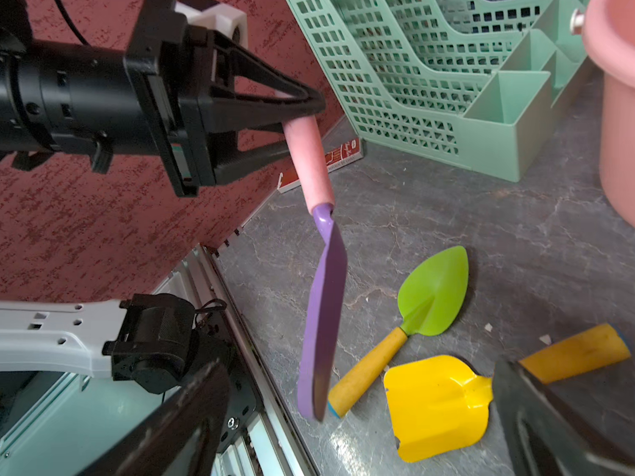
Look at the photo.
Are the gripper fingertips closer than 50 cm to the lime-green leaf-shaped trowel? Reply YES or NO. Answer: YES
Compute the distance along the gripper's forward axis from the finger tips to the purple scoop. Answer: 3.1 cm
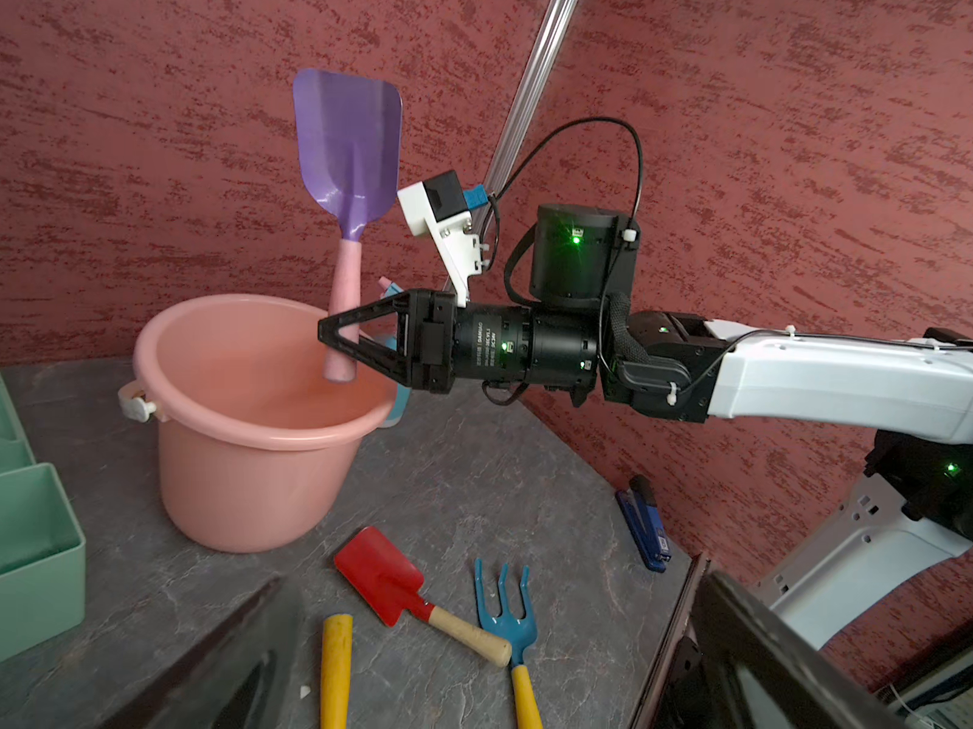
Are the gripper fingertips closer than 50 cm to the pink bucket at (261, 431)? Reply YES or NO. Answer: YES
Compute the distance along the gripper's forward axis from the finger tips to the red flat-bladed spade. Answer: 25.0 cm
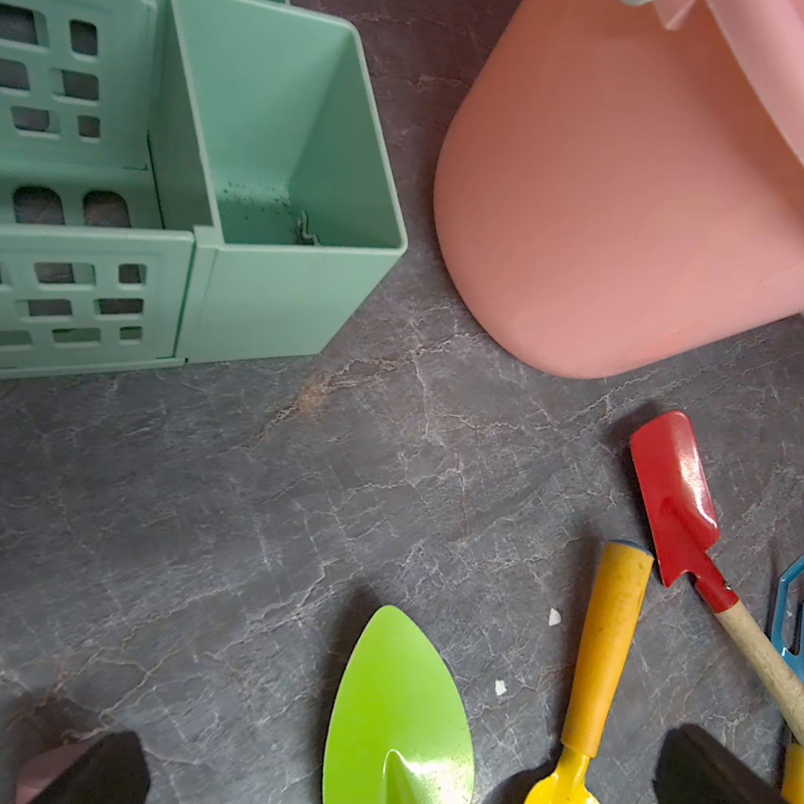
Are the gripper fingertips closer than 30 cm to the pink bucket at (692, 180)? Reply YES or NO. Answer: YES
